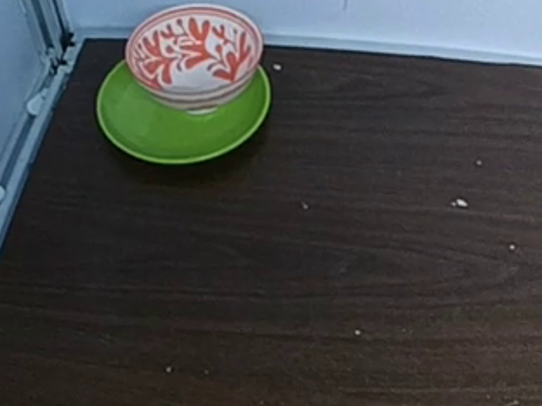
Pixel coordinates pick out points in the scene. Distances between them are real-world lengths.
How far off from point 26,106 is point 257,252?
29.0 cm

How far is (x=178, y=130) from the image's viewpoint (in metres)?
0.481

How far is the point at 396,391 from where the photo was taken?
0.371 meters

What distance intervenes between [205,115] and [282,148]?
7.0 centimetres

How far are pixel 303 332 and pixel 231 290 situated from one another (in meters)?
0.059

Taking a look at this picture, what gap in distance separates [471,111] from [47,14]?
43.8 centimetres

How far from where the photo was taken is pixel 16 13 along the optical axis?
51.6 centimetres

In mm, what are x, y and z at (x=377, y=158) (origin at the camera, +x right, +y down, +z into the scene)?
(89, -36, 482)

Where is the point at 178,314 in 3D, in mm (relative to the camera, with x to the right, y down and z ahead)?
(-64, 79, 402)

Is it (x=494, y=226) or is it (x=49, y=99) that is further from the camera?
(x=49, y=99)

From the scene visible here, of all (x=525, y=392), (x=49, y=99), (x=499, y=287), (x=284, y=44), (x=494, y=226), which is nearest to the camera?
(x=525, y=392)

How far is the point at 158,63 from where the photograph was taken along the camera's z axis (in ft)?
1.635

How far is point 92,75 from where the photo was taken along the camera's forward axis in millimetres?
540

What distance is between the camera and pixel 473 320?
40.0 cm

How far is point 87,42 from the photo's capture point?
56.9cm

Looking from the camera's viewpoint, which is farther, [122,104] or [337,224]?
[122,104]

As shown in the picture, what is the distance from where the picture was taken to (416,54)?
0.558 metres

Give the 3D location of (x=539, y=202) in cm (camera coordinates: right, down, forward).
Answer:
(22.6, 0.2, 45.8)

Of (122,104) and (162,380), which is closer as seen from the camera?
(162,380)

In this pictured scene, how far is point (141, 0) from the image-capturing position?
56.7 centimetres

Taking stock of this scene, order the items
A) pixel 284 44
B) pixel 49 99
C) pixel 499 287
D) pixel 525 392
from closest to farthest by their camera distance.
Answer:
pixel 525 392 → pixel 499 287 → pixel 49 99 → pixel 284 44

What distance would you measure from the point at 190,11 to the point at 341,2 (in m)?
0.155

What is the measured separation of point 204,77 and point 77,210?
166 millimetres
